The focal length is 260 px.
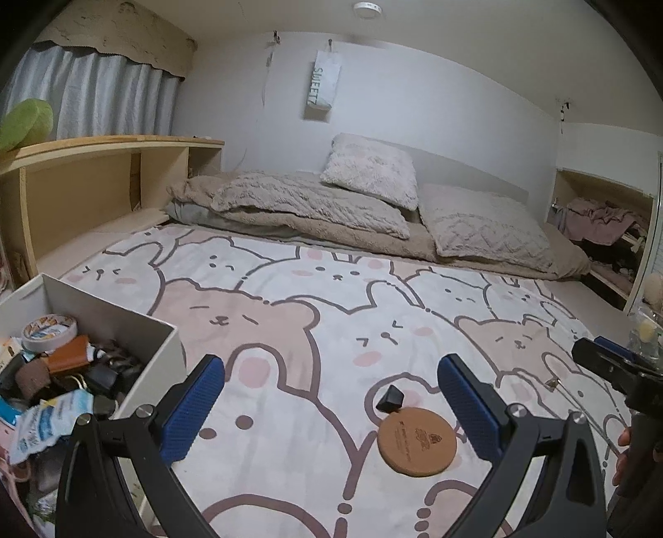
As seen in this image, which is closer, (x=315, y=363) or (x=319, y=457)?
(x=319, y=457)

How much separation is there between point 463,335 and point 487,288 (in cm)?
32.6

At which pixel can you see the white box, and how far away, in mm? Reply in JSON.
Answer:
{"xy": [137, 327], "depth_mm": 191}

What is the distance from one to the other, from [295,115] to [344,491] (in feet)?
4.235

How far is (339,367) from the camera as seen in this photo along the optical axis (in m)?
0.347

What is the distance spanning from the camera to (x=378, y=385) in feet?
1.050

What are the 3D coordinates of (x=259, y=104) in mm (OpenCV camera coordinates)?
(-335, -858, 962)

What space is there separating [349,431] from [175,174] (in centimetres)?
99.9

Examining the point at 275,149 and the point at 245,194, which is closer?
the point at 245,194

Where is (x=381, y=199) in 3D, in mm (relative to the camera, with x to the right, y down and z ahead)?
(200, -325, 928)

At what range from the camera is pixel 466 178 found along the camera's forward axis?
1.108 meters

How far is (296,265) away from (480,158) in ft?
3.797

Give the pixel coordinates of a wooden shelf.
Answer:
[104, 182]

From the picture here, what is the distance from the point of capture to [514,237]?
0.836 metres

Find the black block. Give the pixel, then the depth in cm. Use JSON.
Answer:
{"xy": [390, 397], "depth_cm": 27.9}

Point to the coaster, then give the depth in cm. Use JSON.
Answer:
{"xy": [417, 441], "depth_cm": 23.2}

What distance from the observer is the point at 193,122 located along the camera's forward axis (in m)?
0.974

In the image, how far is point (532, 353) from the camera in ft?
1.320

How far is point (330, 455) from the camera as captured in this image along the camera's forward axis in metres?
0.220

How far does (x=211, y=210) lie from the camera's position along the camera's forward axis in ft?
2.429

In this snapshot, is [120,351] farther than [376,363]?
No
